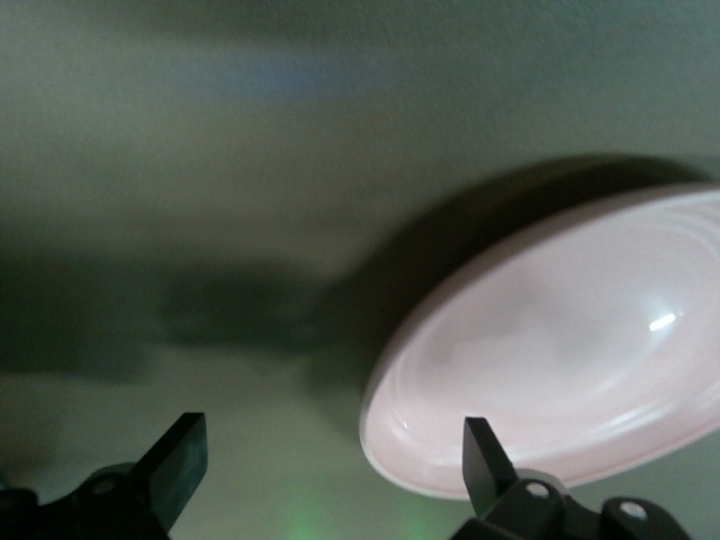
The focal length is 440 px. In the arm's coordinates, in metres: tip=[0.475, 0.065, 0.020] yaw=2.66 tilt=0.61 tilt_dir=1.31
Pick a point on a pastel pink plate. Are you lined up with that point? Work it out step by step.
Pastel pink plate: pixel (574, 336)
Going straight down, the gripper lands at: (328, 373)
Gap right in the image ≈ 0.108 m
Gap up in the image ≈ 0.010 m
Image right, in the arm's axes = (cos(yaw), sin(yaw)) = (cos(2.66), sin(2.66)) = (-0.886, 0.463)
Image up, in the arm's axes = (-sin(yaw), cos(yaw)) = (-0.463, -0.886)
Move = gap right × image right + gap up × image up = 0.108 × (-0.886, 0.463) + 0.010 × (-0.463, -0.886) = (-0.100, 0.041) m
Target = tip + move = (0.475, 0.065) + (-0.100, 0.041) = (0.375, 0.106) m
Length of the move = √((-0.100)² + 0.041²) = 0.108 m
Lined up (within 0.02 m)? 0.108 ≥ 0.02, so no
